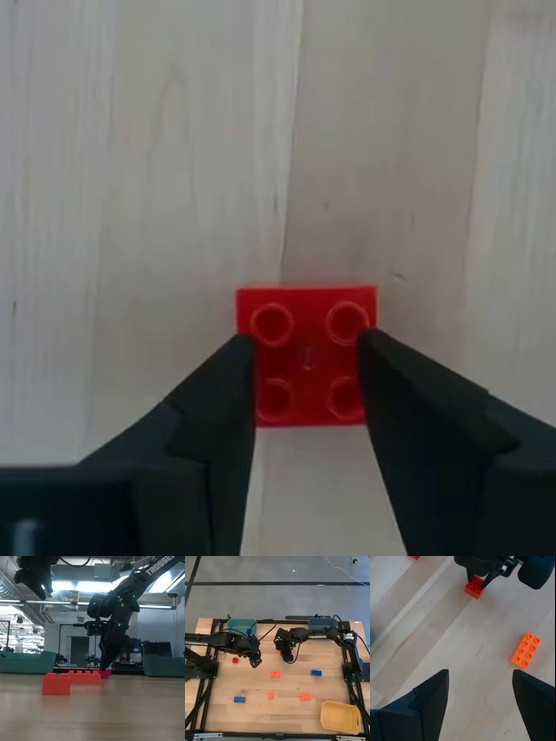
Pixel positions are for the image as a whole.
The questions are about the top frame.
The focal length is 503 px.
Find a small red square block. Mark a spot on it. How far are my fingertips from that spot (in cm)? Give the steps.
Where the fingertips would meet: pixel (310, 362), depth ~ 10.9 cm
Small red square block: pixel (307, 343), depth ~ 11.1 cm
Forward = object depth - fingertip depth = 11.1 - 10.9 = 0.2 cm
Right of the fingertips ~ 0.0 cm
Down from the fingertips ~ -0.4 cm
Straight-line distance = sqrt(forward**2 + right**2 + down**2) = sqrt(0.2**2 + 0.0**2 + (-0.4)**2) = 0.4 cm
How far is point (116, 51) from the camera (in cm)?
12.4
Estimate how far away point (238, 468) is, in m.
0.08
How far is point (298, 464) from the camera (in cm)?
12.8
